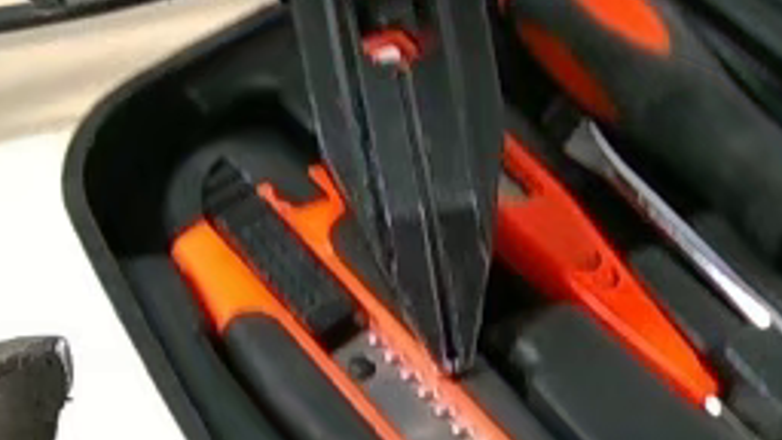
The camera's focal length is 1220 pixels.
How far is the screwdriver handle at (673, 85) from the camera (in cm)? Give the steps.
Real size: about 2.4 cm
Edges: (624, 137), (709, 50)
Size in pixels = sqrt((709 - 624)^2 + (137 - 50)^2) = 122 px
Depth = focal length * real size / size in pixels = 1220 * 2.4 / 122 = 24.0 cm
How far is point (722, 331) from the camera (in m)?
0.21
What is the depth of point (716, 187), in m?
0.23
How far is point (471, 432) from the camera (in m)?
0.20
